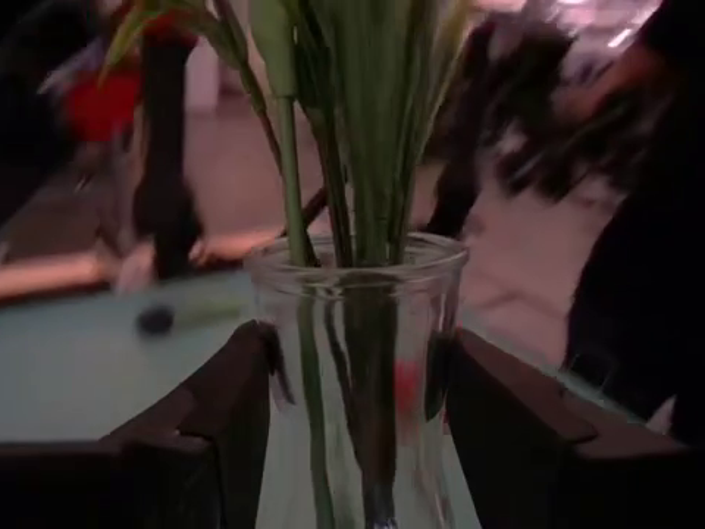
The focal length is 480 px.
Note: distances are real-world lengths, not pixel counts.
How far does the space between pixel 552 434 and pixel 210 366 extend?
54mm

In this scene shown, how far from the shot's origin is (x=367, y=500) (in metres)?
0.106

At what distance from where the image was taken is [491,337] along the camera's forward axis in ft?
2.265

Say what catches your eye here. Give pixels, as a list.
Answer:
- glass wall [279, 385]
- clear glass vase [357, 346]

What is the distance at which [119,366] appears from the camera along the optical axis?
526 mm

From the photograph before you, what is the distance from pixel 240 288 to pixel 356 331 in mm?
644

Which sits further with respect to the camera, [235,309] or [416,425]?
[235,309]

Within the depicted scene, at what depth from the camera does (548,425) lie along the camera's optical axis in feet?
0.219

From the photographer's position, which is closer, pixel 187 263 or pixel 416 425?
pixel 416 425

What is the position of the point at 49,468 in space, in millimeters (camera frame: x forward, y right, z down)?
(33, -22, 15)

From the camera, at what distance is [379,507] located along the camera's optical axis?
0.106 meters

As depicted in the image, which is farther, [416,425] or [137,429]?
[416,425]

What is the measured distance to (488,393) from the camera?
0.276ft

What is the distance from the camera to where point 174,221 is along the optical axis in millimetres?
639

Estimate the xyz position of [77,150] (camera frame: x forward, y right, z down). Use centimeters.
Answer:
(26.6, -16.0, -6.6)

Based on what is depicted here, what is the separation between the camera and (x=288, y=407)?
10.2 cm

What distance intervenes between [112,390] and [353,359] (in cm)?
48.5

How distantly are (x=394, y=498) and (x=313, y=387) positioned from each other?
0.106 ft
